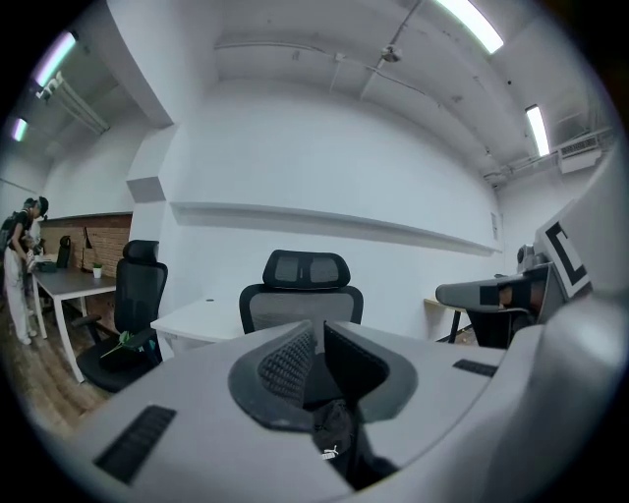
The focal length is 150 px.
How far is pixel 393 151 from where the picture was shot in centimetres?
123.5

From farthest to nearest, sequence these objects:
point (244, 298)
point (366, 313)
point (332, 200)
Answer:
point (366, 313), point (332, 200), point (244, 298)

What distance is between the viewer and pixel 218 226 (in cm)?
104.2

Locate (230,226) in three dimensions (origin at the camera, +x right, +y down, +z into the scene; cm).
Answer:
(-65.1, -18.4, 106.0)

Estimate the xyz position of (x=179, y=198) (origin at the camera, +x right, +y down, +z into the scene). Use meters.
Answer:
(-1.007, -0.384, 0.851)

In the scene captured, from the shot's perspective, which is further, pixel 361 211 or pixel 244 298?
pixel 361 211

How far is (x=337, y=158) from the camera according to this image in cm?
110.2

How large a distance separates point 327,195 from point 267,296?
830 millimetres

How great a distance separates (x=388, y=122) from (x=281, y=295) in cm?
203.7

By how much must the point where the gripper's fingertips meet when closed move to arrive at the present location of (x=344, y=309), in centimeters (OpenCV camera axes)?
(12.6, 21.0, 50.6)

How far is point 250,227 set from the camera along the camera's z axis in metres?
1.089

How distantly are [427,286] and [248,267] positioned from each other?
179.9 cm

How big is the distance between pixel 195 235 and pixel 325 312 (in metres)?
1.146

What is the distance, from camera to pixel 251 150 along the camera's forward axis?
969 mm

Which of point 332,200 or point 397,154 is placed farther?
point 397,154

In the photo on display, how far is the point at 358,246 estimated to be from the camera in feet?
4.088

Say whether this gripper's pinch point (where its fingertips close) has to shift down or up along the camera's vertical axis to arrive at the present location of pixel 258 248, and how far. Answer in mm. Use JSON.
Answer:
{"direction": "up", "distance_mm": 68}

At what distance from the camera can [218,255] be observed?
102.8 centimetres

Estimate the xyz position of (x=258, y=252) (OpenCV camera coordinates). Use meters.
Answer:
(-0.420, 0.023, 1.091)

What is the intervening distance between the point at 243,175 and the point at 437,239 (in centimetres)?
205.7

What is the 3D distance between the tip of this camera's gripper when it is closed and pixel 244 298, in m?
0.496

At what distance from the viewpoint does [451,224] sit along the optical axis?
1355 mm

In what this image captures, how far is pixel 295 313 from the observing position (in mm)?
563

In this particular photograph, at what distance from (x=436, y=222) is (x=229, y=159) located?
2.016 metres

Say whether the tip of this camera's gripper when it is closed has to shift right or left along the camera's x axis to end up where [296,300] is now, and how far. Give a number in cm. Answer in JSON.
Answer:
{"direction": "left", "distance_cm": 7.9}

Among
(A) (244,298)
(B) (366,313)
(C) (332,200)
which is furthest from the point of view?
(B) (366,313)

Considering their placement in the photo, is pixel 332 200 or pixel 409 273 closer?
pixel 332 200
